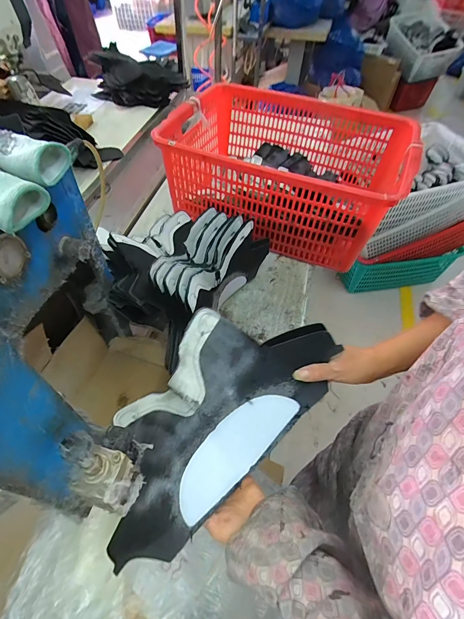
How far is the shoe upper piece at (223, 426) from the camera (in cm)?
44.0
